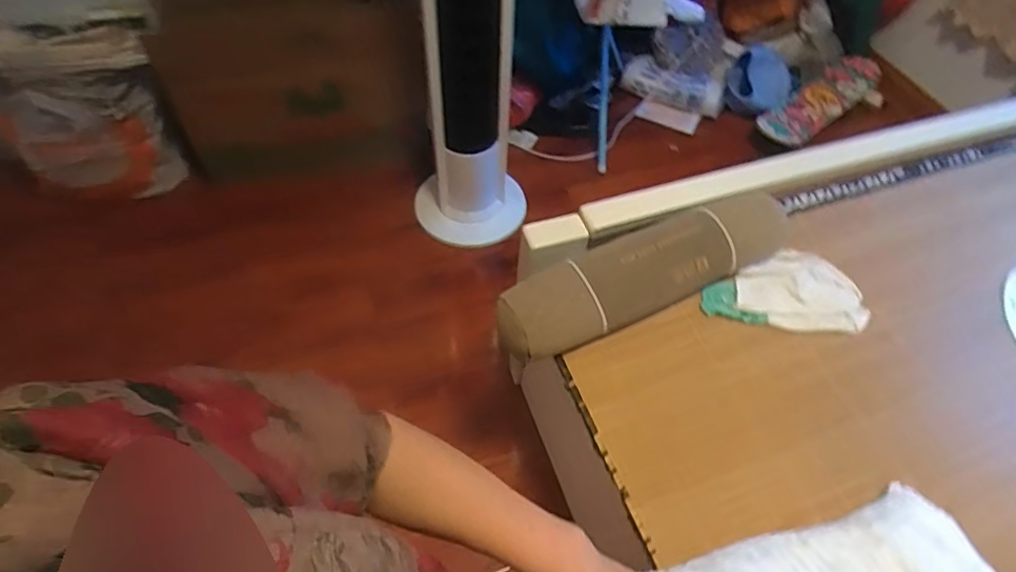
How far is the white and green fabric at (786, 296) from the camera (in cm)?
91.8
